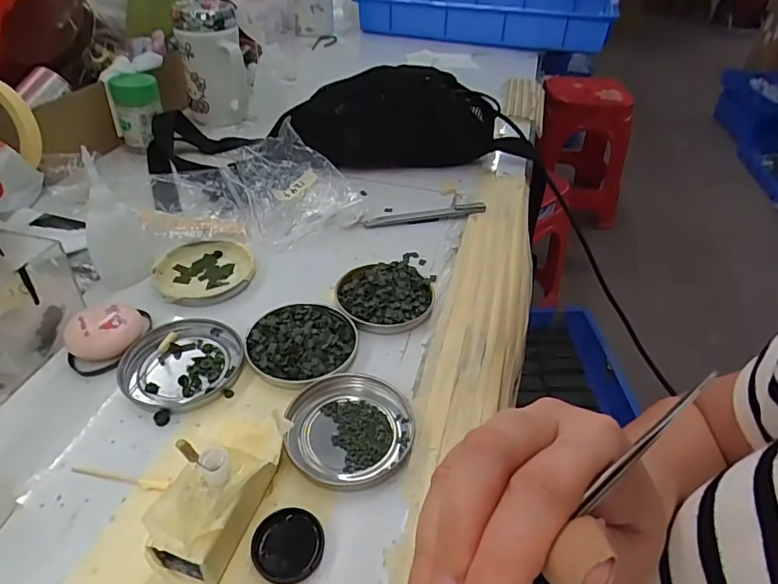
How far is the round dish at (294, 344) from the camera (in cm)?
36.2
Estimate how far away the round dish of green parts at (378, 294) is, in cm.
41.1
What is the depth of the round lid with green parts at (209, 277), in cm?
42.4
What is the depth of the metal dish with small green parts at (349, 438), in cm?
31.3
